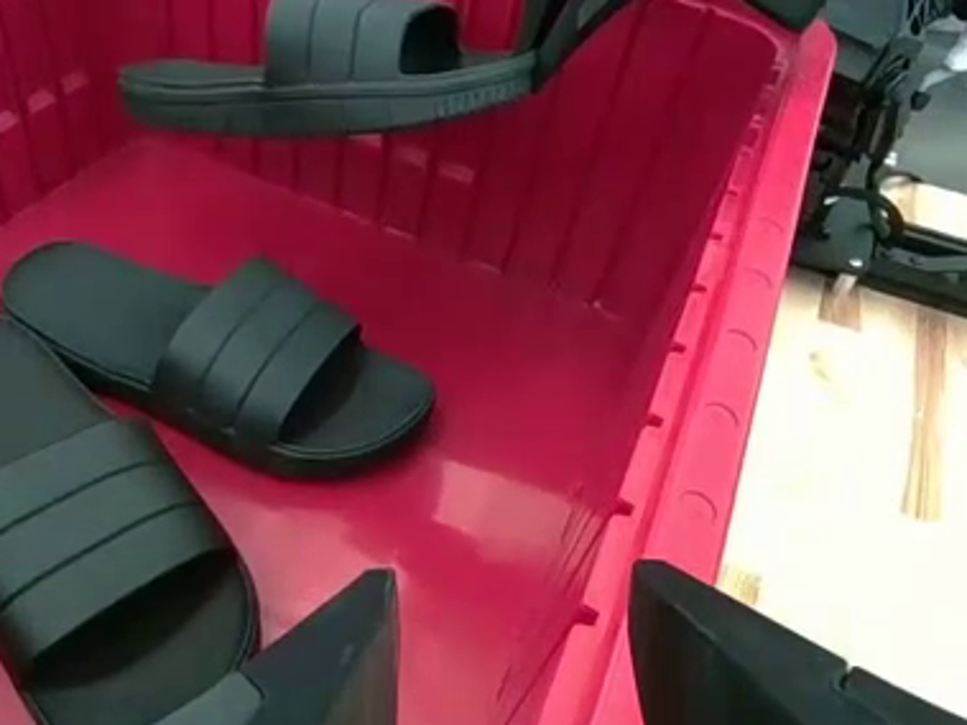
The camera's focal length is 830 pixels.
Forward gap along the tool axis between gripper tips and the black slide at 241,358? I'd say 29.4 centimeters.
For alignment with the black slide at 241,358, is a left correction of the hand required? Return a boolean. true
